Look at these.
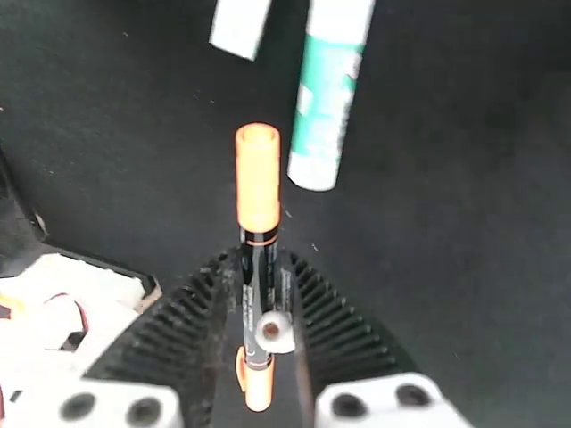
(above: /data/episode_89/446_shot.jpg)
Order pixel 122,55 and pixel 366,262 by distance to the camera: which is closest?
pixel 122,55
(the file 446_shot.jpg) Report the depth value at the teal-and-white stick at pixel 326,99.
162 millimeters
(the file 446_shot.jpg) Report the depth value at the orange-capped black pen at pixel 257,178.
113 millimeters
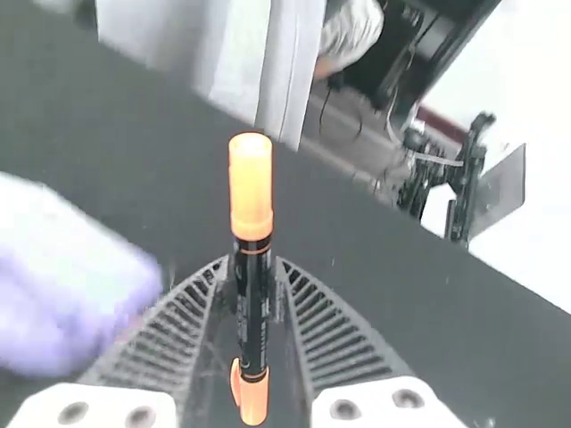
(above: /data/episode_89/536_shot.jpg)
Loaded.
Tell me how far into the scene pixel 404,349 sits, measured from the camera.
379 millimeters
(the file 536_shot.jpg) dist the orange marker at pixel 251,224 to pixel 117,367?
51 millimeters
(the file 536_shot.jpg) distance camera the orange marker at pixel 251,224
120 millimeters
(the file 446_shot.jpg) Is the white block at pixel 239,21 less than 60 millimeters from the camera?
nope
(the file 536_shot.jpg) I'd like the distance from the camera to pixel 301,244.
406 millimeters
